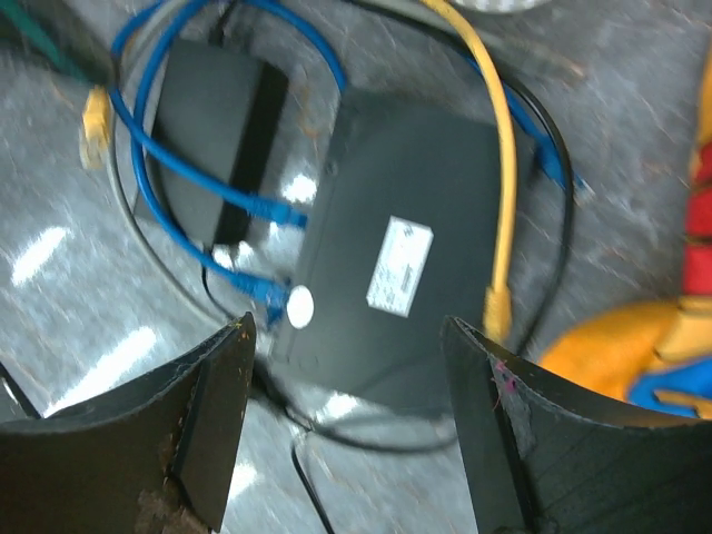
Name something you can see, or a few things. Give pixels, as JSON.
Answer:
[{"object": "yellow cable", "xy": [507, 168]}]

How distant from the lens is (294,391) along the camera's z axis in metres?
0.280

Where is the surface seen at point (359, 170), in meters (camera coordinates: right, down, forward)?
(0.003, -0.049, 0.221)

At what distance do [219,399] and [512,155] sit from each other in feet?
0.543

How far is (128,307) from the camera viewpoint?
30.1 cm

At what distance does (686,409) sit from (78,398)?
383 mm

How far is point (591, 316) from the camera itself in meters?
0.236

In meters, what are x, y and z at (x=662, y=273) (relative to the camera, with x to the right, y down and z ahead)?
(0.162, 0.003, 0.226)

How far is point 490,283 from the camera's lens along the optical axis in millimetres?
222

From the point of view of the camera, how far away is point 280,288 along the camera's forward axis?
0.242 m

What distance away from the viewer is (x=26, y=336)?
0.324m

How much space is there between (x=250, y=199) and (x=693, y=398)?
24.0 centimetres

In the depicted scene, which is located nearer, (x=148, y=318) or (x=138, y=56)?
(x=138, y=56)

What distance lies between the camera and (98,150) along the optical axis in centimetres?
21.5

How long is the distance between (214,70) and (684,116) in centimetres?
24.3

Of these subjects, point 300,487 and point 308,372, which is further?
point 300,487

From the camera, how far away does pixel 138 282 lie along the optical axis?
0.976 feet

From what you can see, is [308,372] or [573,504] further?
[308,372]
